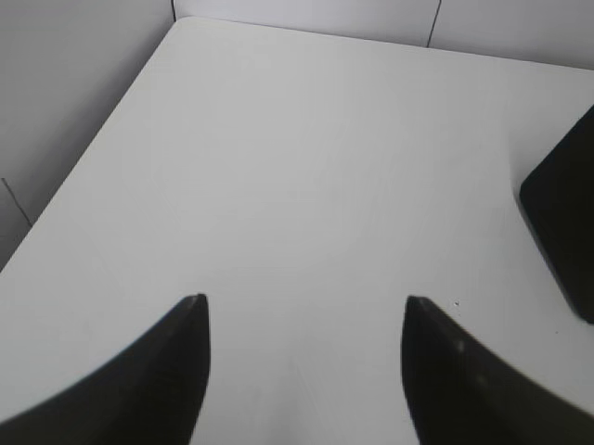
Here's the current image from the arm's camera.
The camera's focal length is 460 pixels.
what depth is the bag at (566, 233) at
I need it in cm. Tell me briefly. Roughly 41.1 cm.
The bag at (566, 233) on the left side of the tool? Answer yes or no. No
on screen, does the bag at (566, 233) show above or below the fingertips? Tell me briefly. The bag at (566, 233) appears above the fingertips in the camera image.
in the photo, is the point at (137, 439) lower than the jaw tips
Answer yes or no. Yes.
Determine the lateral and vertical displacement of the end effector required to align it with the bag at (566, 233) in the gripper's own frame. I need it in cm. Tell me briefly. Go 23.6 cm to the right and 9.6 cm down.
